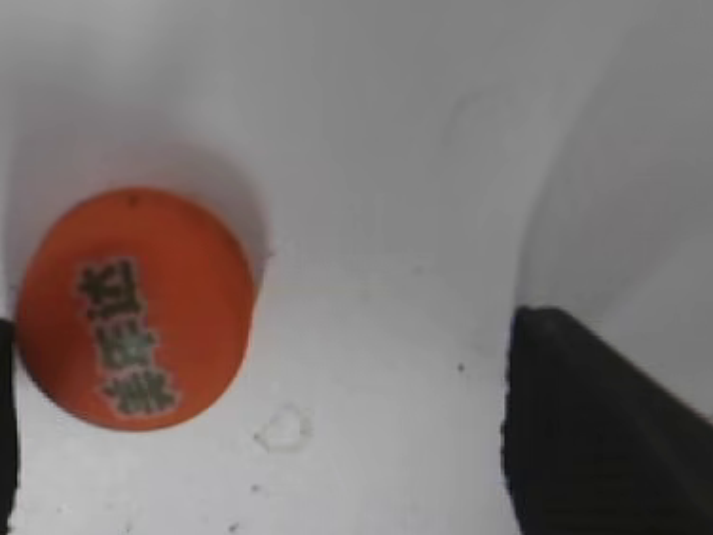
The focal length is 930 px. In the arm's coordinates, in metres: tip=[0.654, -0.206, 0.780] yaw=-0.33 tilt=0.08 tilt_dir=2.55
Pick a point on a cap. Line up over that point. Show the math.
Cap: pixel (133, 308)
Where the gripper would land: (266, 366)
Gap right in the image ~ -0.015 m
Gap up in the image ~ 0.016 m
Image right, in the arm's axes = (cos(yaw), sin(yaw)) = (cos(-0.33), sin(-0.33)) = (0.946, -0.324)
Image up, in the arm's axes = (-sin(yaw), cos(yaw)) = (0.324, 0.946)
Move = gap right * image right + gap up * image up = -0.015 * (0.946, -0.324) + 0.016 * (0.324, 0.946) = (-0.009, 0.020) m
Target = tip + move = (0.654, -0.206) + (-0.009, 0.020) = (0.645, -0.186) m
Distance to move = sqrt((-0.009)**2 + 0.020**2) = 0.022 m
Lined up before the move (within 0.02 m)? 0.022 >= 0.02, so no
